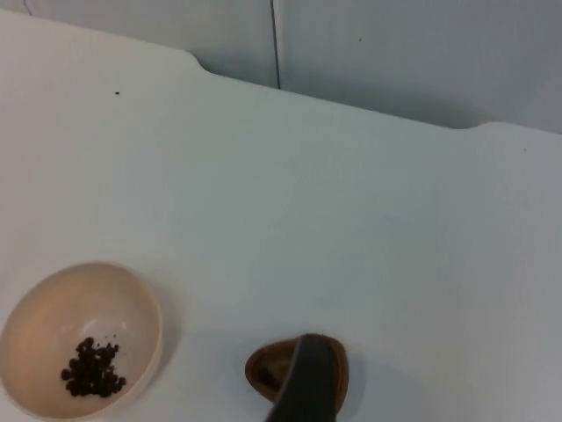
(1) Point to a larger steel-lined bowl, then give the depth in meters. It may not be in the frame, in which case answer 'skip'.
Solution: skip
(2) Please tell me the depth of the spot at pixel (189, 386) as seen from the camera.
Solution: 0.511 m
